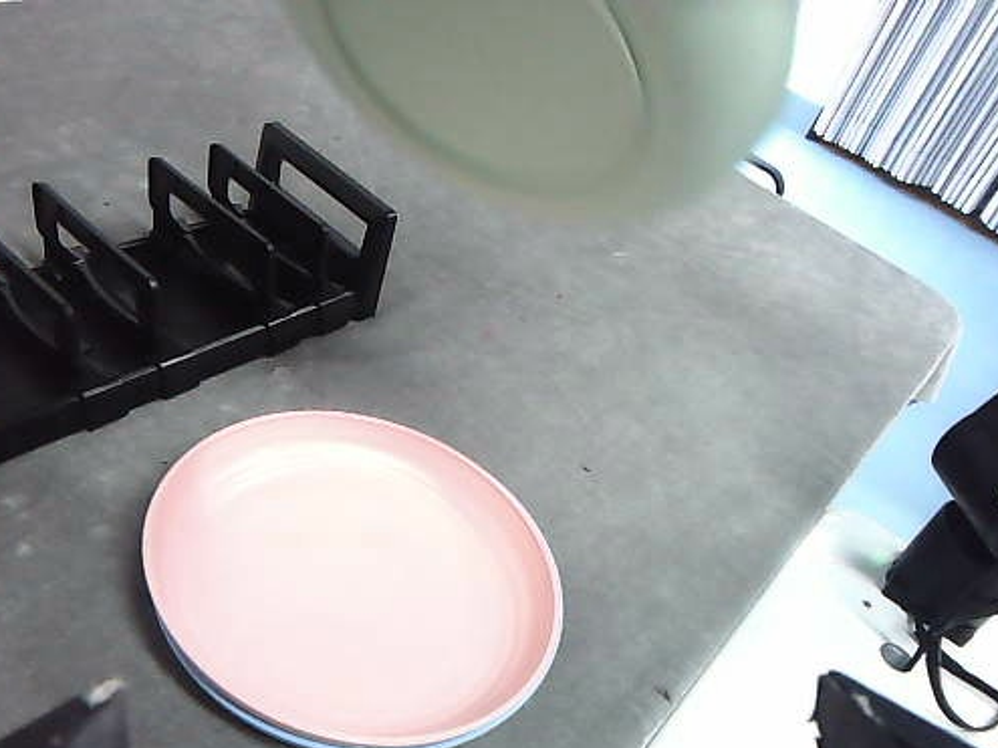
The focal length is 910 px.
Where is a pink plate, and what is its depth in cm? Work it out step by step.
Pixel: (351, 583)
Endpoints: (146, 526), (559, 634)
Size in pixels = sqrt((559 - 146)**2 + (634 - 526)**2) = 427 px
True size ~ 20.1 cm
Depth = focal length * true size / size in pixels = 910 * 20.1 / 427 = 42.8 cm
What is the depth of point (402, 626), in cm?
45.2
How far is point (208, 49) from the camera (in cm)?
84.6
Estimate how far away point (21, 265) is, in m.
0.462
